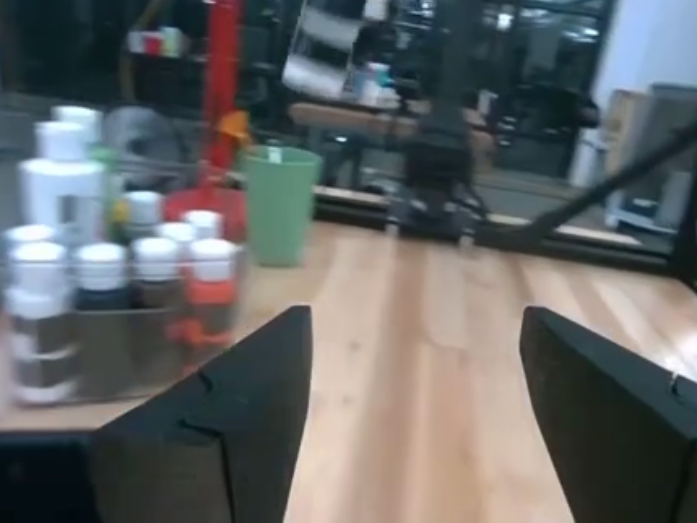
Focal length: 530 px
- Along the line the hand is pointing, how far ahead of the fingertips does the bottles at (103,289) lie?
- around 0.195 m
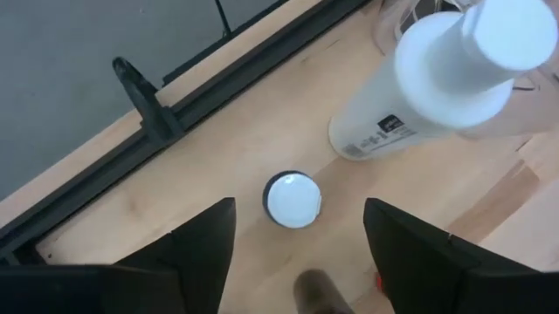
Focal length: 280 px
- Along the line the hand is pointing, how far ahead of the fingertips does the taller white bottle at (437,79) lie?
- around 0.015 m
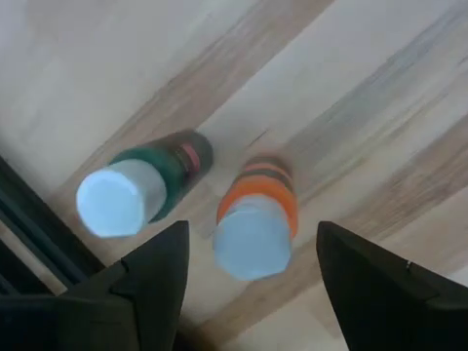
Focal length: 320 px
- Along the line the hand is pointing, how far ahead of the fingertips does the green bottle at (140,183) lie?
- around 0.006 m
